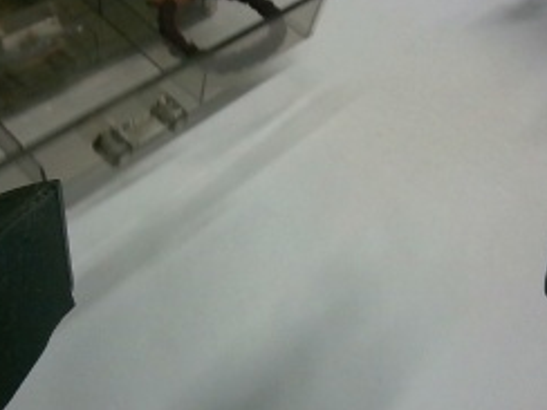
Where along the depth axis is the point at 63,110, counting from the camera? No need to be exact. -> 0.23 m
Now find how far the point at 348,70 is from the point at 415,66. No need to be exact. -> 0.05 m
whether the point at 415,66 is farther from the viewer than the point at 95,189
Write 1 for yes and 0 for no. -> 1
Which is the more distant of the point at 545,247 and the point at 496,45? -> the point at 496,45
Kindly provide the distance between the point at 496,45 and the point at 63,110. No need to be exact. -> 0.28 m
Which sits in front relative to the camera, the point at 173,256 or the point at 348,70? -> the point at 173,256
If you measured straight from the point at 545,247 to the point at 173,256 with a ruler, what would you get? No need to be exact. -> 0.18 m
